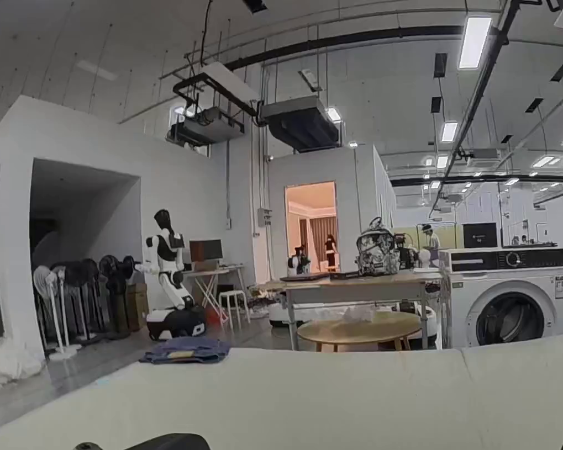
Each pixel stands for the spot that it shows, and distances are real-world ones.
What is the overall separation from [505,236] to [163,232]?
742.4 cm

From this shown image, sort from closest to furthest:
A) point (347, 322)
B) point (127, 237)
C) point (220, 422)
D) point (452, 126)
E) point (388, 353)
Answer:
1. point (220, 422)
2. point (388, 353)
3. point (347, 322)
4. point (127, 237)
5. point (452, 126)

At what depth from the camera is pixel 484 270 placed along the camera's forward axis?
1.163 meters

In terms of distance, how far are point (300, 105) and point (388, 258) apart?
446.2 cm

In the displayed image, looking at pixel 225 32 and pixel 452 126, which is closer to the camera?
pixel 225 32

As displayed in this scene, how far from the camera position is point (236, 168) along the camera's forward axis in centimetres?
667.2

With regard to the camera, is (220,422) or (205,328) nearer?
(220,422)

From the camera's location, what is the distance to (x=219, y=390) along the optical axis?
68.1 cm

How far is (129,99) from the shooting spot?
5.953 meters

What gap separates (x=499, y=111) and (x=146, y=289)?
30.372 feet

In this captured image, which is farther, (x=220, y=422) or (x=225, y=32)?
(x=225, y=32)

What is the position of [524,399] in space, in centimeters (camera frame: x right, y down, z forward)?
(44.6, 32.8, 40.1)

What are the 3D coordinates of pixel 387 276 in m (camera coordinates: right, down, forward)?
(0.544, 0.262, 1.543)

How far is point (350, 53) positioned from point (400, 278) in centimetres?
618.7

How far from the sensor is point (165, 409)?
587 millimetres

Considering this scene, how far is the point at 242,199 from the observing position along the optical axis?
656.0cm

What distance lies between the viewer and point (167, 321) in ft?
11.409

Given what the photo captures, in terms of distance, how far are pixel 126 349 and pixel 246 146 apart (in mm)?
4582

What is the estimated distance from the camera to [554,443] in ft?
0.831

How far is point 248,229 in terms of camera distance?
253.52 inches

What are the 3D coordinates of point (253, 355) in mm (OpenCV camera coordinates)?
(-103, 404, 946)

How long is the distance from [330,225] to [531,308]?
5.738 m

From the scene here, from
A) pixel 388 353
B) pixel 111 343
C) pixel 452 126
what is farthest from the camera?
pixel 452 126
